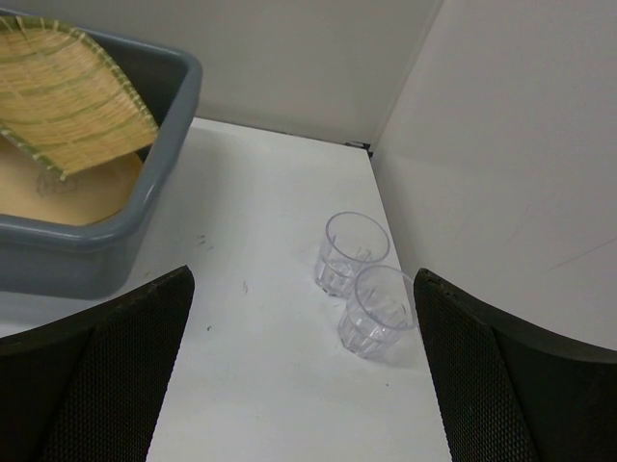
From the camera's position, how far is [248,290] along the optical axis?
18.54 inches

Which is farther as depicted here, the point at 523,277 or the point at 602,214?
the point at 523,277

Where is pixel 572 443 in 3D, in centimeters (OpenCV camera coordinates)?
(4.1, 3.5, 6.1)

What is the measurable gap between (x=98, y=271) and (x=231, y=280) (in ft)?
0.511

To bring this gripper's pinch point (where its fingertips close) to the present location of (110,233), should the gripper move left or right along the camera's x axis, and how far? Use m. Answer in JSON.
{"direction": "left", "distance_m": 0.160}

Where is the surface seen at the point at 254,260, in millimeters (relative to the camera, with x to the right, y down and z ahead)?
(-84, 43, 507)

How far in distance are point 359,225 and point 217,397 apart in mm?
266

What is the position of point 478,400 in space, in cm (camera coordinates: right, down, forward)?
(3.8, 4.1, 8.9)

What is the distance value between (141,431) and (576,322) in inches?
13.58

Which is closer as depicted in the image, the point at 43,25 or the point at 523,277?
the point at 523,277

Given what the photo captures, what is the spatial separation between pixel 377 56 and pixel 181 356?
0.566 metres

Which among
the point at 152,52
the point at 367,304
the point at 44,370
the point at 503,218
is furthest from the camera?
the point at 152,52

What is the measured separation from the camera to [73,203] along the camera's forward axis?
0.463m

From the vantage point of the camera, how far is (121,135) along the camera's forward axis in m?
0.434

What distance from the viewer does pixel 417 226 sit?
0.595 m

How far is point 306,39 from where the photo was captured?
2.062 feet

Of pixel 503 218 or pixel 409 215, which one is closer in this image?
pixel 503 218

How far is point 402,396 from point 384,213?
0.311 meters

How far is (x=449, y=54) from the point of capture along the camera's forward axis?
1.840ft

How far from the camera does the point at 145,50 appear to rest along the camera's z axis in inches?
20.65

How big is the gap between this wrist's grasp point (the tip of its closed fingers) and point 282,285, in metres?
0.349

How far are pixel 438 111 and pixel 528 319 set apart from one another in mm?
340

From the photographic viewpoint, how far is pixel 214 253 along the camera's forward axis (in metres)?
0.496

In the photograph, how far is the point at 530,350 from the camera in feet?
0.231

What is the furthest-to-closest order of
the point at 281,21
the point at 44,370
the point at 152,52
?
the point at 281,21 → the point at 152,52 → the point at 44,370

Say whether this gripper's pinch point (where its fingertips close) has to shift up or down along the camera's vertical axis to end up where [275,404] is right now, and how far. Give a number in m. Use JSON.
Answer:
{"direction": "down", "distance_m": 0.163}

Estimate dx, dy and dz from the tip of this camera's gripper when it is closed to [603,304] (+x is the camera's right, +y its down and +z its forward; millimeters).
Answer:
(234, 42, 150)
